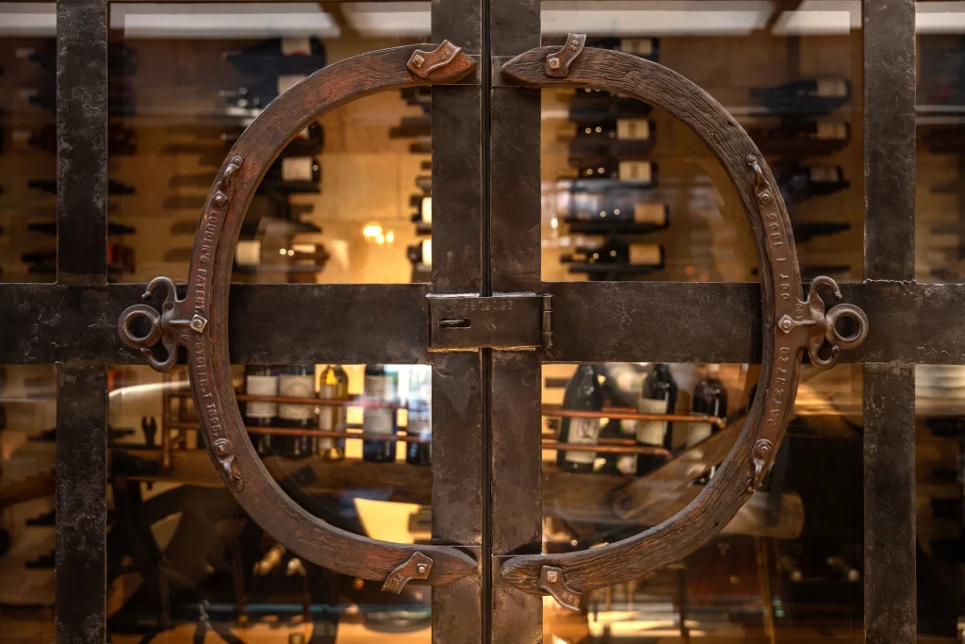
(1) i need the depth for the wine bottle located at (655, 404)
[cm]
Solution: 183.2 centimeters
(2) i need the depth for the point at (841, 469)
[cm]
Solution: 184.9 centimeters
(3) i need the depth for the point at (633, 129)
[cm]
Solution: 185.3 centimeters
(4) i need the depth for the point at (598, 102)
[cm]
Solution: 184.0 centimeters
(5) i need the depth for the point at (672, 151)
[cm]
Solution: 187.5 centimeters
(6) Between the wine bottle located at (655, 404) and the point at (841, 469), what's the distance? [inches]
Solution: 20.7 inches
